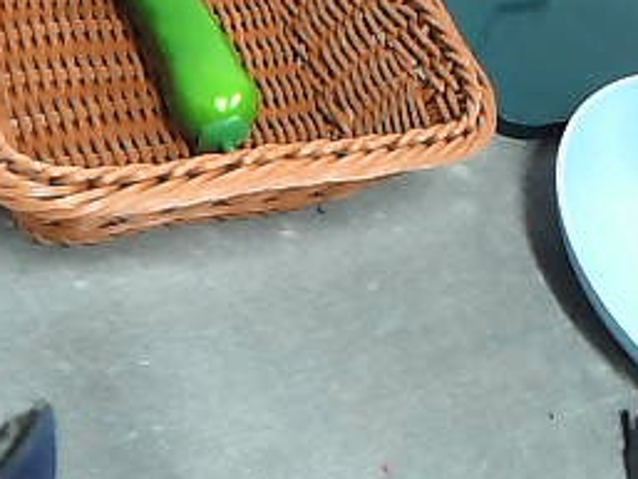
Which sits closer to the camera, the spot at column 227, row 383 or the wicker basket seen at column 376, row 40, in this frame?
spot at column 227, row 383

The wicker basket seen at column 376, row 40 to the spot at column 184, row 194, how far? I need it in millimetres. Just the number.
135

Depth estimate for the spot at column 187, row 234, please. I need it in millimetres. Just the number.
415

